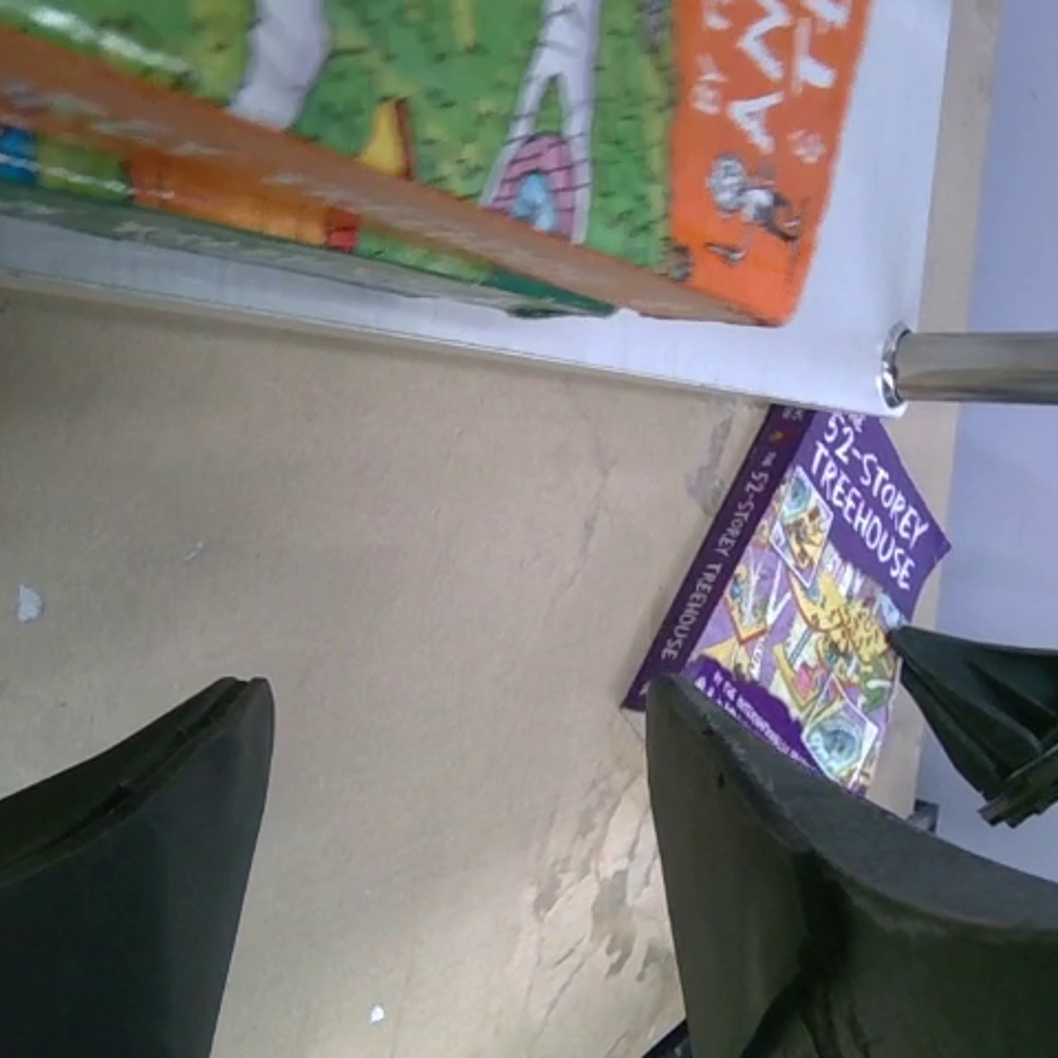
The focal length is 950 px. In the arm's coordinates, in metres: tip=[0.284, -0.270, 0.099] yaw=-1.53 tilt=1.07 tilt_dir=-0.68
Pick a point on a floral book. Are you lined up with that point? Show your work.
Floral book: pixel (825, 549)
Where the gripper would land if lowered straight down: (155, 622)
Offset right in the image ≈ 0.302 m
Offset up in the image ≈ -0.009 m (measured in the arm's xy plane; from this camera angle, the point appears above the landing spot)
Image right, in the arm's axes = (cos(yaw), sin(yaw)) = (cos(-1.53), sin(-1.53)) = (0.041, -0.999)
Image up, in the arm's axes = (-sin(yaw), cos(yaw)) = (0.999, 0.041)
Move = offset right × image right + offset up × image up = 0.302 × (0.041, -0.999) + (-0.009) × (0.999, 0.041) = (0.003, -0.302) m
New position = tip + move = (0.284, -0.270) + (0.003, -0.302) = (0.287, -0.572) m
Distance to move = √(0.003² + (-0.302)²) = 0.302 m
Lined up (within 0.02 m)? 0.302 ≥ 0.02, so no
